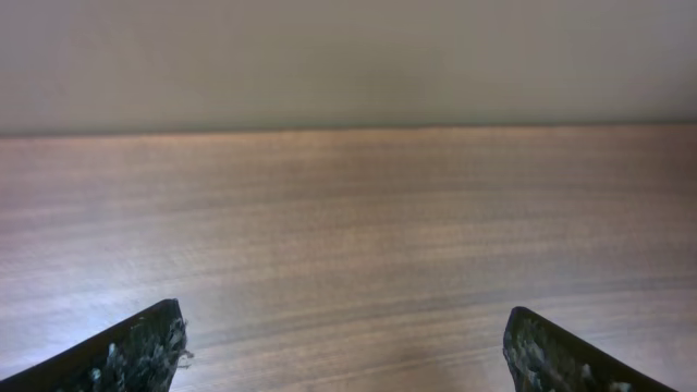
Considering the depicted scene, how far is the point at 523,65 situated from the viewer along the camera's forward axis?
41.2cm

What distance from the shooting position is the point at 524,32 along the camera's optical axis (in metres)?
0.367

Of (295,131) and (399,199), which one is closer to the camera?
(399,199)

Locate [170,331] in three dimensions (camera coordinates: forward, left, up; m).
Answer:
(0.089, 0.045, -0.034)

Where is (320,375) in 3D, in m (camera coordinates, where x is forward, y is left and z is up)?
(0.320, 0.026, -0.162)

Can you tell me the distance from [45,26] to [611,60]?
0.589m

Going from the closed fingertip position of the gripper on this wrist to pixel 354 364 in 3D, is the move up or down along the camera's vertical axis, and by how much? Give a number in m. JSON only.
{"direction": "down", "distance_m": 0.122}

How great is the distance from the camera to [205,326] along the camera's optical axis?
0.327m

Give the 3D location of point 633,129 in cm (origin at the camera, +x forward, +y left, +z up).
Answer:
(52.3, -42.6, 10.2)

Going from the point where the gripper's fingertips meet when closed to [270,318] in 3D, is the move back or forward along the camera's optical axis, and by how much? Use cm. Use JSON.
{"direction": "forward", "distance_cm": 24.2}

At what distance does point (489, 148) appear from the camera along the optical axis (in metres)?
0.470

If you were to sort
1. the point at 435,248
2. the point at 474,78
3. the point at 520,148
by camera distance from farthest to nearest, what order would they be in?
1. the point at 520,148
2. the point at 474,78
3. the point at 435,248

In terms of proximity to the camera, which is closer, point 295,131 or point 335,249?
point 335,249

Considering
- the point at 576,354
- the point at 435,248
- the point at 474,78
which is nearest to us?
the point at 576,354

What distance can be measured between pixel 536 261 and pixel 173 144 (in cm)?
44.2

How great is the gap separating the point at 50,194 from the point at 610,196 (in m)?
0.664

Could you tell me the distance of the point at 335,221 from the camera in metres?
0.393

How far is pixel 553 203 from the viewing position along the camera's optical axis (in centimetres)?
44.1

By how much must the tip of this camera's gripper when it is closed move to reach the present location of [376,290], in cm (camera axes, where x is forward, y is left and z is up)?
(26.8, -2.9, -6.2)

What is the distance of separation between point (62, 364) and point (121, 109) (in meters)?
0.411

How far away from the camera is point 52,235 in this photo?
34.9 centimetres

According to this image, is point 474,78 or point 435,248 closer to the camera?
point 435,248

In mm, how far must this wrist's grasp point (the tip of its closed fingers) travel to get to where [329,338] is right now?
261

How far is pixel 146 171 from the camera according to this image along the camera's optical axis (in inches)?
15.55

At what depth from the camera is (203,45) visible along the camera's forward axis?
335 millimetres

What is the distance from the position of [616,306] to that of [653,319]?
42mm

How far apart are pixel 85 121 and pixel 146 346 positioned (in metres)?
0.429
